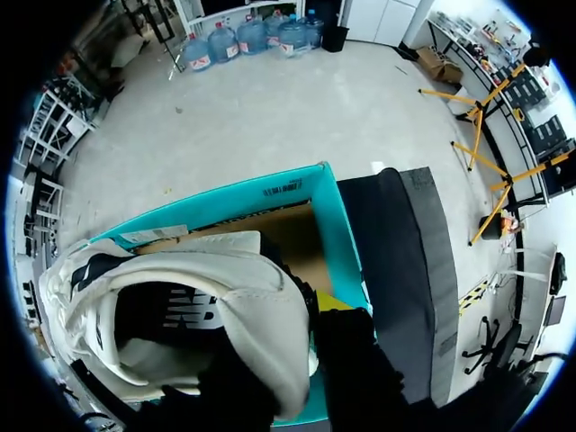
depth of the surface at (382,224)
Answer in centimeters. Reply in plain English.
The surface at (382,224) sits 32.6cm from the camera.
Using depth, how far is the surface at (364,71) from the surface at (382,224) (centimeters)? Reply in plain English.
A straight line from the surface at (364,71) to the surface at (382,224) would be 185.1cm long.
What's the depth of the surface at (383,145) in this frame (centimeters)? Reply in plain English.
Judging by eye, the surface at (383,145) is 120.3cm from the camera.
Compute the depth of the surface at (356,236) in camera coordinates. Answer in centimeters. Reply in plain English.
The camera sees the surface at (356,236) at a depth of 32.1cm.
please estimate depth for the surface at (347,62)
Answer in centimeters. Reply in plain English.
The surface at (347,62) appears at a camera distance of 135.3cm.
